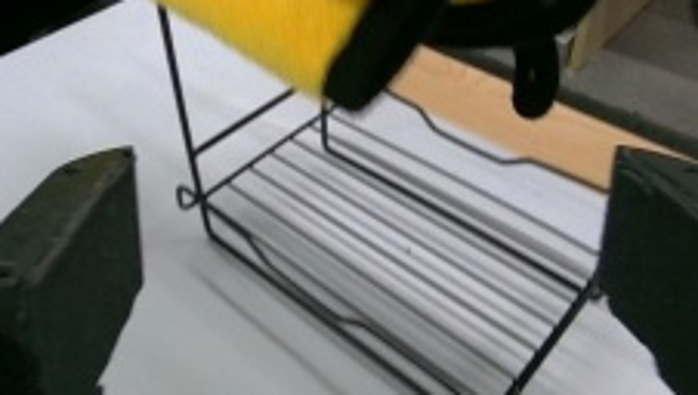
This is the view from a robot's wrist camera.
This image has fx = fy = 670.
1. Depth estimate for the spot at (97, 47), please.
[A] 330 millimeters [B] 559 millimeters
[B]
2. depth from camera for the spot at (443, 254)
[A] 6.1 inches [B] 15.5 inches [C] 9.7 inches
[B]
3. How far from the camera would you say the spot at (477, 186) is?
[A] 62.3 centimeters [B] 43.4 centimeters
[B]
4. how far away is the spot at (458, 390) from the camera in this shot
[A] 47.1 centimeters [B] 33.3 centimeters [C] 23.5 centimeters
[B]
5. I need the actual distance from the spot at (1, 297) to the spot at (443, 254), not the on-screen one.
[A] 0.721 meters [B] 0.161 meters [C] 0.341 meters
[C]
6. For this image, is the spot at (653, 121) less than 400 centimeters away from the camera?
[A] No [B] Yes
[B]
